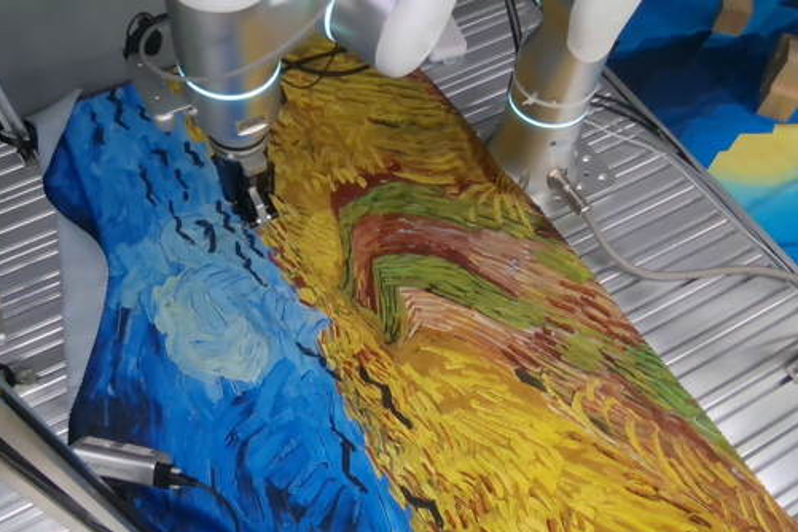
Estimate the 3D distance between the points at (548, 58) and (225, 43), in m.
0.54
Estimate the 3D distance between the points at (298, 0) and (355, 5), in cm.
5.1
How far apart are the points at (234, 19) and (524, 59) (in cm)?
56.1
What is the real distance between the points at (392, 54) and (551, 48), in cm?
41.6
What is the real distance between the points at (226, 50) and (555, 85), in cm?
55.7
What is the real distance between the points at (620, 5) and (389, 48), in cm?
42.2
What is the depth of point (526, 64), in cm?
105.0
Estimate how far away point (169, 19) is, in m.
0.64
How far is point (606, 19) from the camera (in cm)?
92.8
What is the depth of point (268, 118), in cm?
76.1
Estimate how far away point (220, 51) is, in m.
0.65
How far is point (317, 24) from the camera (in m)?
0.68
